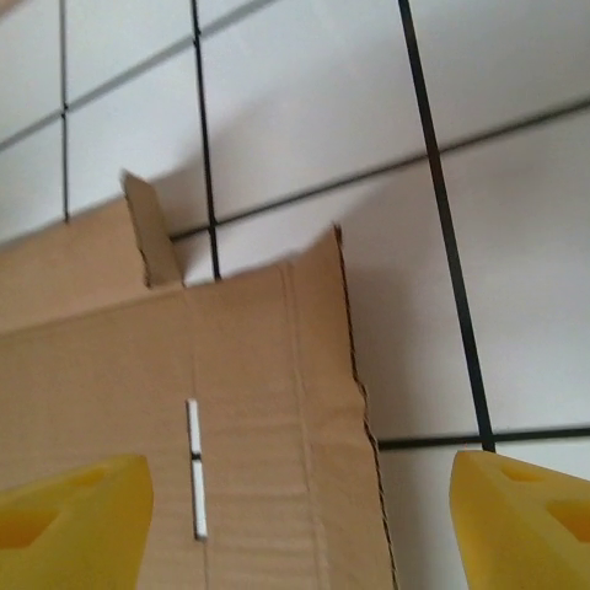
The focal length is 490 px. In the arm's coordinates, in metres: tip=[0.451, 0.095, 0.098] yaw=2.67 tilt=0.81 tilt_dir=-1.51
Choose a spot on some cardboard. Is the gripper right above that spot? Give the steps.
Cardboard: pixel (42, 365)
Where the gripper would land: (417, 444)
Error right in the picture ≈ -0.202 m
Error up in the picture ≈ 0.038 m
Picture right, in the arm's axes = (cos(yaw), sin(yaw)) = (cos(2.67), sin(2.67)) = (-0.891, 0.454)
Picture up, in the arm's axes = (-sin(yaw), cos(yaw)) = (-0.454, -0.891)
Move = error right × picture right + error up × picture up = -0.202 × (-0.891, 0.454) + 0.038 × (-0.454, -0.891) = (0.163, -0.126) m
Target = tip + move = (0.451, 0.095) + (0.163, -0.126) = (0.614, -0.031) m
Length of the move = √(0.163² + (-0.126)²) = 0.206 m
Lined up (within 0.02 m)? 0.206 ≥ 0.02, so no
